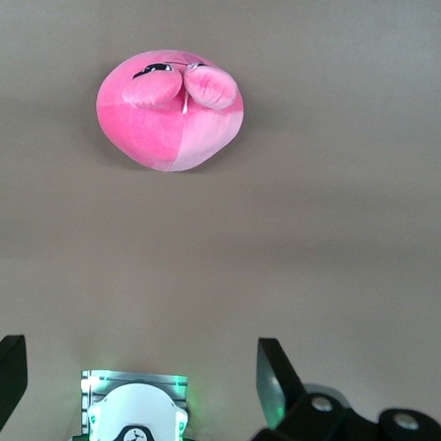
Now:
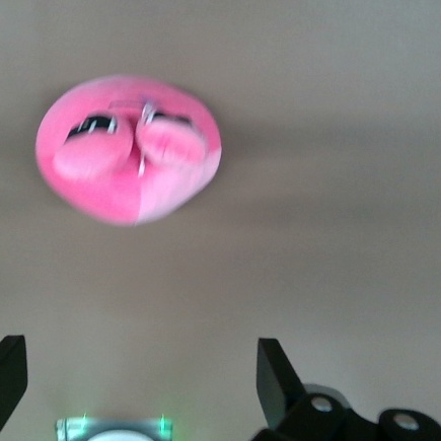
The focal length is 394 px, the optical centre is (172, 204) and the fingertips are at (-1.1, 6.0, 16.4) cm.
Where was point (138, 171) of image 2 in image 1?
[182, 111]
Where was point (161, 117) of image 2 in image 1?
[203, 65]
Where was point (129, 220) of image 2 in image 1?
[169, 159]
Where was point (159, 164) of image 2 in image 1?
[200, 101]
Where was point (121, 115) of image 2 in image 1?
[172, 65]
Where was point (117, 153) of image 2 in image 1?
[172, 86]
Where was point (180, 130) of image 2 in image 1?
[218, 72]
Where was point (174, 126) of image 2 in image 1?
[214, 70]
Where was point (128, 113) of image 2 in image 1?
[177, 66]
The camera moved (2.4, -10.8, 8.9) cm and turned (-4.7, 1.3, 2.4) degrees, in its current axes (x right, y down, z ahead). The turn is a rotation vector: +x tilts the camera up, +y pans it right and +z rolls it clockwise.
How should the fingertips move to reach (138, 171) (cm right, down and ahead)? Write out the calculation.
Same point in image 1: (182, 111)
Lens distortion: small
With the camera's turn undone = (182, 111) rotated by (4.7, -1.3, -2.4) degrees = (169, 76)
Shift in y = 76 − 171 = -95 px
Pixels from centre = 76 − 204 = -128 px
Depth = (focal length × move down − pixels from centre × move ahead) / shift = (394 × (-10.8) − (-128) × 8.9) / (-95) = (-4255.2 − (-1139.2)) / (-95) = -3116 / (-95) = 32.8 cm
Right of the camera = (x − centre x) × depth / focal length = (138 − 172) × 32.8 / 394 = -2.8 cm
Down from the camera = (y − centre y) × depth / focal length = (171 − 204) × 32.8 / 394 = -2.7 cm
Offset = (right, down, depth) − fingertips = (-2.8, -2.7, 32.8) − (-1.1, 6.0, 16.4) = (-1.7, -8.7, 16.4) cm
Between the fingers? no
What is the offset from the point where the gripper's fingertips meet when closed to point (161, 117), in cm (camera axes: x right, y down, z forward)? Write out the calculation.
Same point in image 1: (203, 65)
Lens distortion: small
With the camera's turn undone = (203, 65) rotated by (4.7, -1.3, -2.4) degrees = (188, 27)
Shift in y = 27 − 117 = -90 px
Pixels from centre = 27 − 204 = -177 px
Depth = (focal length × move down − pixels from centre × move ahead) / shift = (394 × (-10.8) − (-177) × 8.9) / (-90) = (-4255.2 − (-1575.3)) / (-90) = -2679.9 / (-90) = 29.8 cm
Right of the camera = (x − centre x) × depth / focal length = (161 − 172) × 29.8 / 394 = -0.8 cm
Down from the camera = (y − centre y) × depth / focal length = (117 − 204) × 29.8 / 394 = -6.6 cm
Offset = (right, down, depth) − fingertips = (-0.8, -6.6, 29.8) − (-1.1, 6.0, 16.4) = (0.3, -12.6, 13.4) cm
Between the fingers? no
